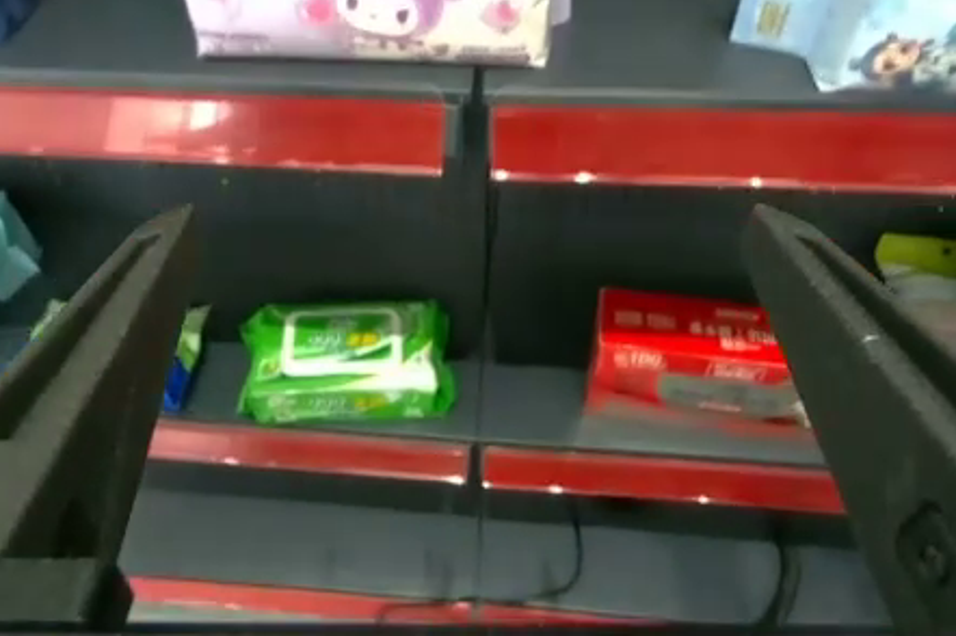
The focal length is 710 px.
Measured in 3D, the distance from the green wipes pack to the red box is 0.314m.
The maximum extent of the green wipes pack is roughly 0.197m.
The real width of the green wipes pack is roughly 0.122m.
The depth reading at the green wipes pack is 0.709m.
